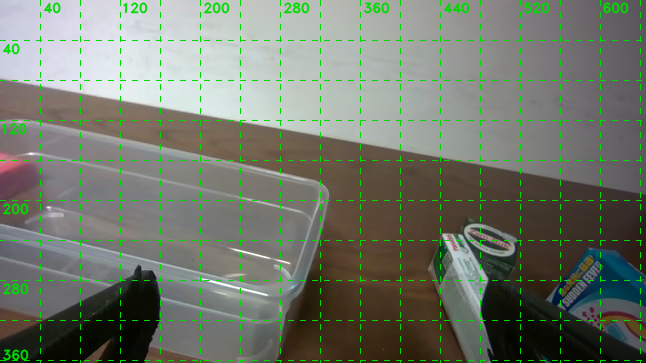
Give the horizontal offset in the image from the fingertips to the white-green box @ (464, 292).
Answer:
Right: 12.0 centimetres.
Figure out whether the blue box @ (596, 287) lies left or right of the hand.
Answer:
Right.
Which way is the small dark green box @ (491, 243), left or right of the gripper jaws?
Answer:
Right.
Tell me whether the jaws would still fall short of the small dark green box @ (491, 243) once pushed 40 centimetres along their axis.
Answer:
No.
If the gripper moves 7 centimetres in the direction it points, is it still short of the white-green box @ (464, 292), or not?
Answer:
Yes.
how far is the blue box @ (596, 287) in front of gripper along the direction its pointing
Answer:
11.8 centimetres.
